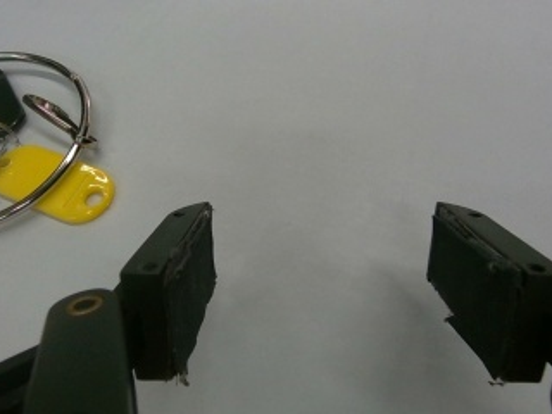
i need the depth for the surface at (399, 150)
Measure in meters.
0.145 m

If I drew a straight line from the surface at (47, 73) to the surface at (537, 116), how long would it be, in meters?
0.214 m

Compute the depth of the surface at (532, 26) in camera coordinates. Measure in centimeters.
18.0 cm

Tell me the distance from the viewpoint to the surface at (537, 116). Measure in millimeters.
152 mm

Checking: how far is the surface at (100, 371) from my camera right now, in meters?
0.051 m

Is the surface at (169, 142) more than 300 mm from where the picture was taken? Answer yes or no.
no

